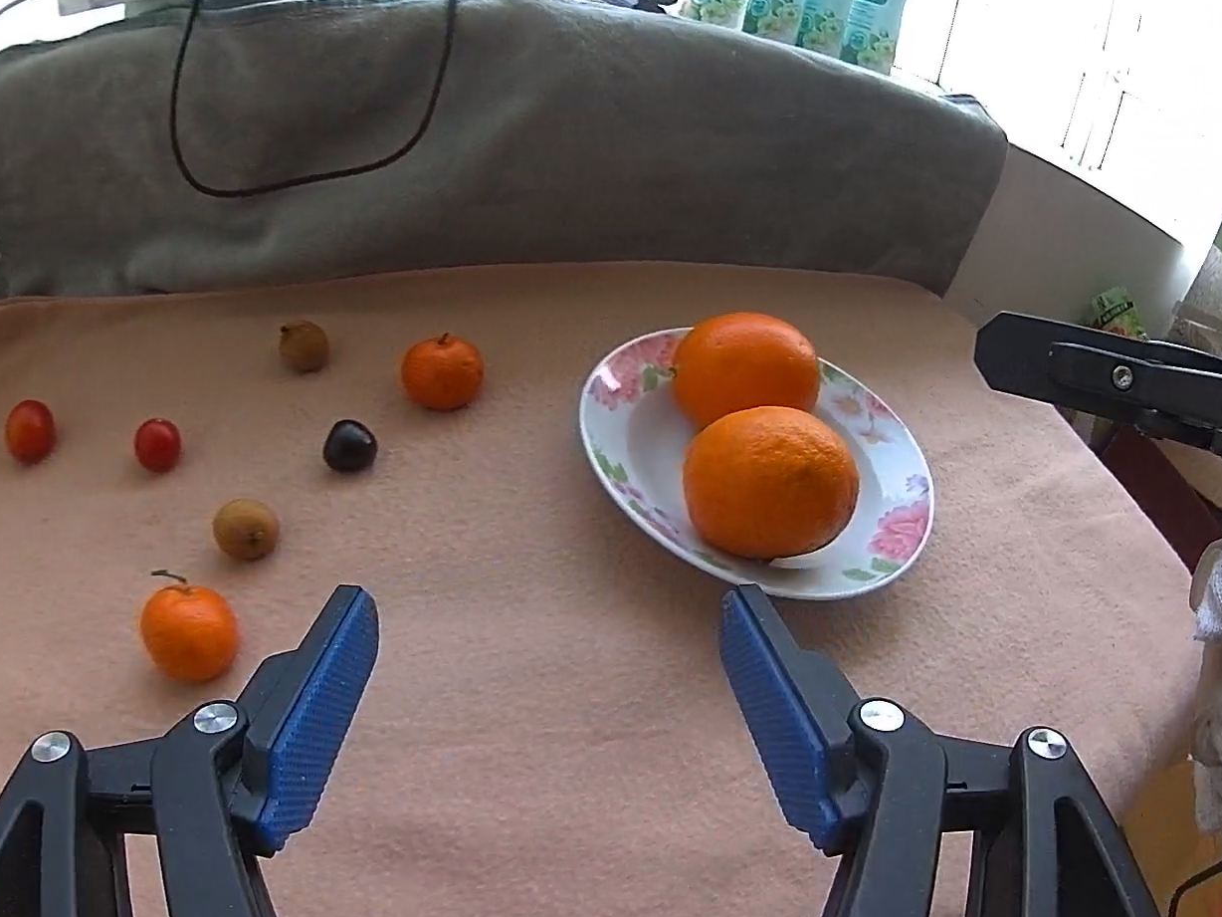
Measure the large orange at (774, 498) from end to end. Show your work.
Real span: about 5.7 cm
Endpoints: (756, 407), (786, 557)
Apparent span = sqrt((786 - 756)^2 + (557 - 407)^2) = 153 px
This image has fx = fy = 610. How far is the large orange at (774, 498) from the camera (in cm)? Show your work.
Depth = focal length * real span / apparent span = 610 * 5.7 / 153 = 22.7 cm
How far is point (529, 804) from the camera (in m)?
0.17
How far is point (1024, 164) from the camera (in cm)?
42.6
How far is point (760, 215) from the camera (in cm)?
41.6
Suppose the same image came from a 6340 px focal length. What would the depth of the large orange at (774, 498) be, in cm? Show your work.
Depth = focal length * real span / apparent span = 6340 * 5.7 / 153 = 236.2 cm
